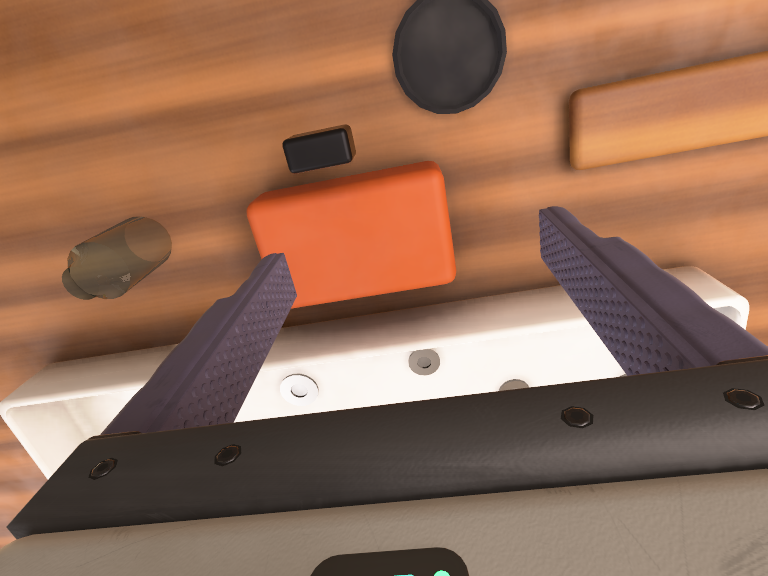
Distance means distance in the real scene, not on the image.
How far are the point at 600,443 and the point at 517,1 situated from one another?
27.7 centimetres

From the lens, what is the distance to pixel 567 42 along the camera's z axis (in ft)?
0.872

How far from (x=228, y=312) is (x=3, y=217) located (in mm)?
296

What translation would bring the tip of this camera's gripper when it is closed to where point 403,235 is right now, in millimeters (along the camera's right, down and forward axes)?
(0, -18, 74)

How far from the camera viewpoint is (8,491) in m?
0.466

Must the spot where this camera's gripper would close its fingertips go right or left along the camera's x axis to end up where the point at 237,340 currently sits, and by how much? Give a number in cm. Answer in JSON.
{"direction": "left", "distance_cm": 6.2}

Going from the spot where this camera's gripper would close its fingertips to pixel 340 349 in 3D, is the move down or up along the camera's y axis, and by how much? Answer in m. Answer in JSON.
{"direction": "down", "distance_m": 0.059}

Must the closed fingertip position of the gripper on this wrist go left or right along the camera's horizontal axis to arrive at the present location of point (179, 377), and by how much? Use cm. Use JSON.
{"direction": "left", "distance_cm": 7.0}

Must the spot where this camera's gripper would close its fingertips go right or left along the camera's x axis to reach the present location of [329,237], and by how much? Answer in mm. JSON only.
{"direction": "left", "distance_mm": 48}

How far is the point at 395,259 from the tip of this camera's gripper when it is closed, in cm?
8.2

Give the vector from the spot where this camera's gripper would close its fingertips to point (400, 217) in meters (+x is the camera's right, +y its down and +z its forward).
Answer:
(-0.002, -0.029, 0.069)

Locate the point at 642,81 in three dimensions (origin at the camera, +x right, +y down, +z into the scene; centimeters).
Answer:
(15.5, -12.4, 26.2)

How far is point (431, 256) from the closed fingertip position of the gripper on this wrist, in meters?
0.082

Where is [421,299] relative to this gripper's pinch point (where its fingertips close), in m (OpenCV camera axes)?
(0.017, 0.025, 0.139)

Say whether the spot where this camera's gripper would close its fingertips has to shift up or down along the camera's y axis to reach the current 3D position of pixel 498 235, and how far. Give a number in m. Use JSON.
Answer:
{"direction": "up", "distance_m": 0.023}

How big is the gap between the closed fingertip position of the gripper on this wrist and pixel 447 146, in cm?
12.2

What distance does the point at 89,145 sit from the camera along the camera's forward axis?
30.4cm

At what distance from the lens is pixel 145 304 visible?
0.358 metres

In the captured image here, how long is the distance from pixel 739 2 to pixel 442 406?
32.4 centimetres

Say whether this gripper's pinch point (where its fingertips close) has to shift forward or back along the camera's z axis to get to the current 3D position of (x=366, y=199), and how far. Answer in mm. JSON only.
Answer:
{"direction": "forward", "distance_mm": 65}
